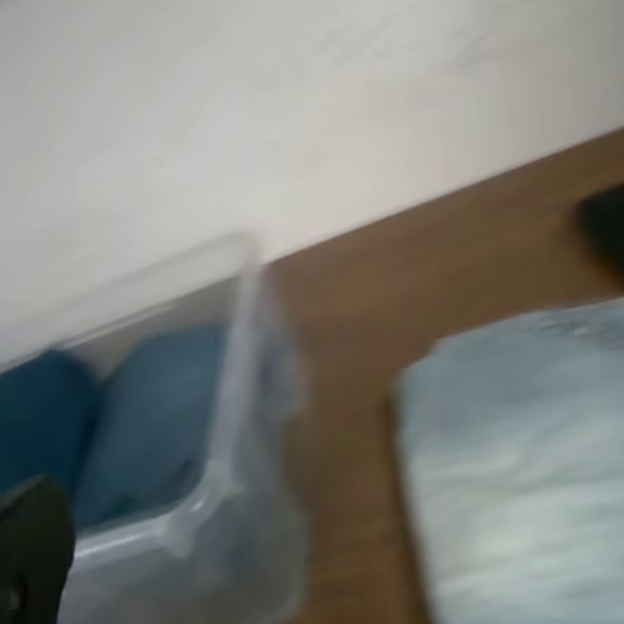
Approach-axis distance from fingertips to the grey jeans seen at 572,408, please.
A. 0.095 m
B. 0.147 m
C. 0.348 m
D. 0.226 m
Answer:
D
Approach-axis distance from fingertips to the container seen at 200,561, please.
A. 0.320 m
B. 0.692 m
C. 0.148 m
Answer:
C
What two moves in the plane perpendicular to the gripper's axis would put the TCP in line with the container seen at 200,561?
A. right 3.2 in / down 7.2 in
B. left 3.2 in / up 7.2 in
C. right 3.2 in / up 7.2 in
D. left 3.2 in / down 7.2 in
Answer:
D
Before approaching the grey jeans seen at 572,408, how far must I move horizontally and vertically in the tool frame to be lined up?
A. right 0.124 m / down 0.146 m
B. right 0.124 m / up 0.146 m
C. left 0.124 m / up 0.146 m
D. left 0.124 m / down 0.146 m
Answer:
A
